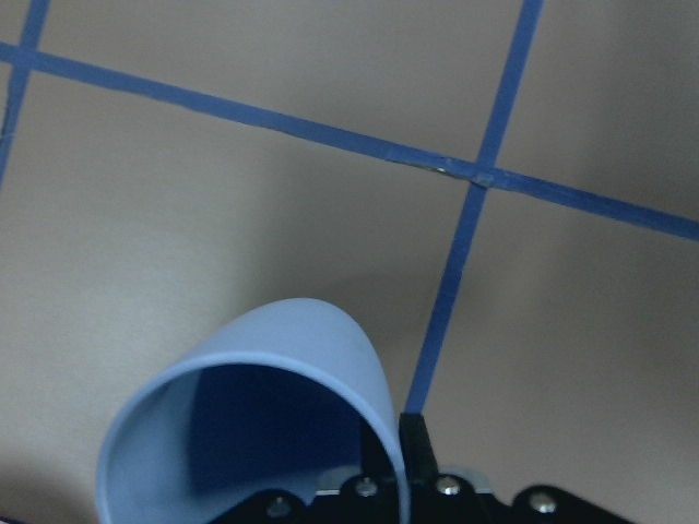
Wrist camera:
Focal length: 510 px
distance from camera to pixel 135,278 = 10.3 inches.
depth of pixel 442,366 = 10.5 inches.
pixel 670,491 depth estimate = 10.6 inches.
